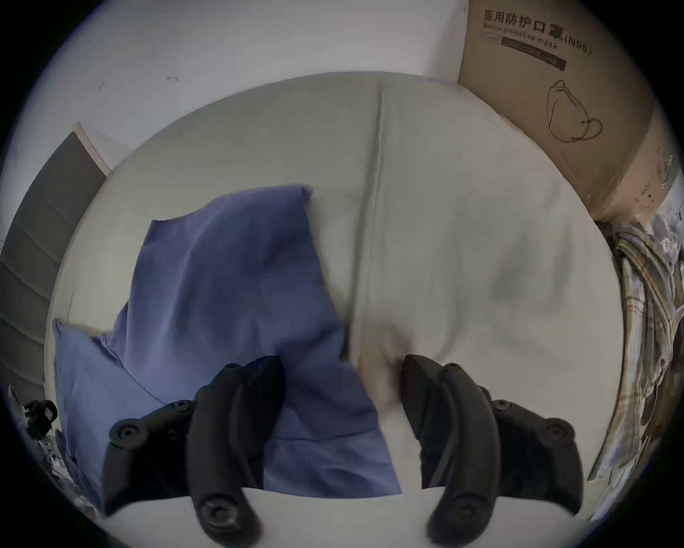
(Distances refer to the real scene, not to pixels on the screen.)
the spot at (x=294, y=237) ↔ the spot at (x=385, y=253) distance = 62 mm
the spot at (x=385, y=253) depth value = 122 mm
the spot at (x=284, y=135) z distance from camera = 198 mm
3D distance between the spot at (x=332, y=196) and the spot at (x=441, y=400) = 143 mm
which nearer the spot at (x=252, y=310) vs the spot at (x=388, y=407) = The spot at (x=388, y=407)
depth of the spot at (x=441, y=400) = 64 mm
